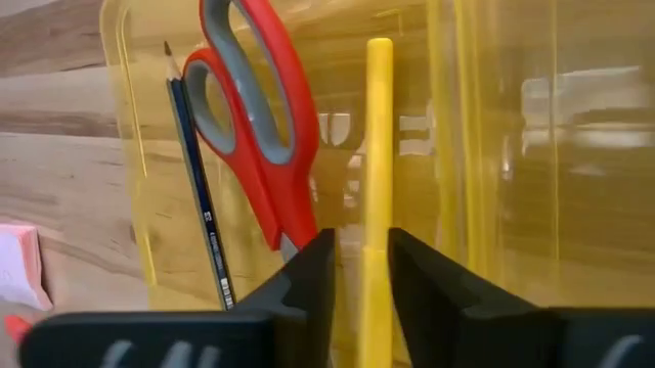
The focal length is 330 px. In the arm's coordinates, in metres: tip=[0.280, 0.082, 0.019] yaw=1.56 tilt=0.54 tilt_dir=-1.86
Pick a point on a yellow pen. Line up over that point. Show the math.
Yellow pen: at (374, 184)
Spot straight below the gripper: (375, 233)
Error right in the image: about -0.002 m
Error up in the image: about 0.017 m
Image right, in the arm's axes = (cos(yaw), sin(yaw)) = (cos(1.56), sin(1.56)) = (0.011, 1.000)
Image up, in the arm's axes = (-sin(yaw), cos(yaw)) = (-1.000, 0.011)
Move = error right * image right + error up * image up = -0.002 * (0.011, 1.000) + 0.017 * (-1.000, 0.011) = (-0.017, -0.002) m
Goal = tip + move = (0.280, 0.082) + (-0.017, -0.002) = (0.263, 0.080) m
Distance to move = sqrt((-0.017)^2 + (-0.002)^2) = 0.017 m
Already lined up (within 0.02 m)? 0.017 < 0.02, so yes
